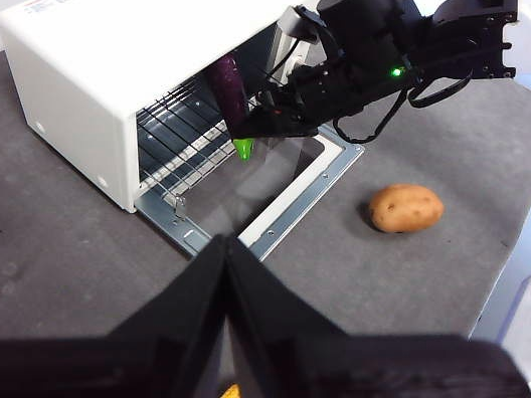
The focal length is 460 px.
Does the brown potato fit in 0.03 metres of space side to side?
no
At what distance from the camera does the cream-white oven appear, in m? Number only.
0.47
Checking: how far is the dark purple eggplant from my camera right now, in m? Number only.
0.55
